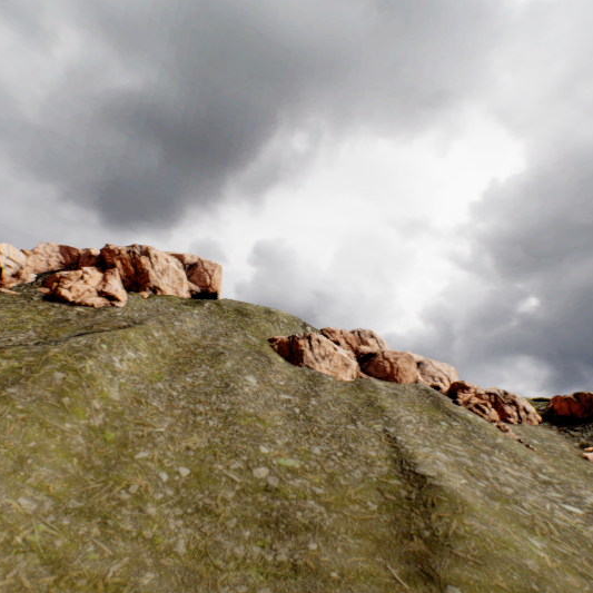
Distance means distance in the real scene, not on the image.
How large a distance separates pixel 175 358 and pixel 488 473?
37.0 m

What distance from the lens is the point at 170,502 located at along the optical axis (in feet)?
74.2

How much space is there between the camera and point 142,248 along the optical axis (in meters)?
75.2

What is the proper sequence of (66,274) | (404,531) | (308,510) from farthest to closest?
(66,274), (308,510), (404,531)

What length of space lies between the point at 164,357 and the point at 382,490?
3107cm

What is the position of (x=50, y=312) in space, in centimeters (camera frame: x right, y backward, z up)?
(-3915, -5684, -264)

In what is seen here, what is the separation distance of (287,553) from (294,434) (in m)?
14.5

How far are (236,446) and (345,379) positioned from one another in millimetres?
25816

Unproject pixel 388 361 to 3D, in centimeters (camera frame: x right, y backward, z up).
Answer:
(1508, -5791, -1069)

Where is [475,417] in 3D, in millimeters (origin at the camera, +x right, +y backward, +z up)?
(22231, -43881, -15170)

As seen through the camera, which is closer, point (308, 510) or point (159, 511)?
point (159, 511)

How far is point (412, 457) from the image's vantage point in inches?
1199

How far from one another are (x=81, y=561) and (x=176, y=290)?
205 ft

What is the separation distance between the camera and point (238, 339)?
60.9 m

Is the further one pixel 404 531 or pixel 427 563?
pixel 404 531

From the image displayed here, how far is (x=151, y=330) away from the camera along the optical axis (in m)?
50.3

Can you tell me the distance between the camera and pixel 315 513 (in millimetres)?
23052

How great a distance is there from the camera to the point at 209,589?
16984 millimetres

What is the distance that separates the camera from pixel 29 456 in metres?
21.9

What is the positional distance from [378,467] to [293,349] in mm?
31522

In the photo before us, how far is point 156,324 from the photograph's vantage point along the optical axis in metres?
57.2

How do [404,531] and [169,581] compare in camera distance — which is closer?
[169,581]

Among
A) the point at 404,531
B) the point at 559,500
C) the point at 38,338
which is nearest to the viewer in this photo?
the point at 404,531
